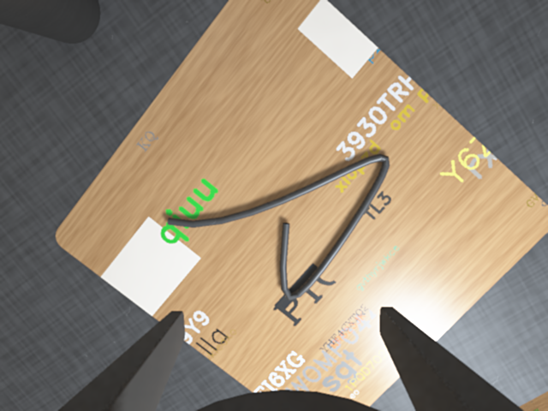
Pixel (217,38) is at a depth of 26 cm.
The distance between the lens and pixel (256,223) is 29 cm.
Pixel (2,296) appears at a camera distance of 30 cm.
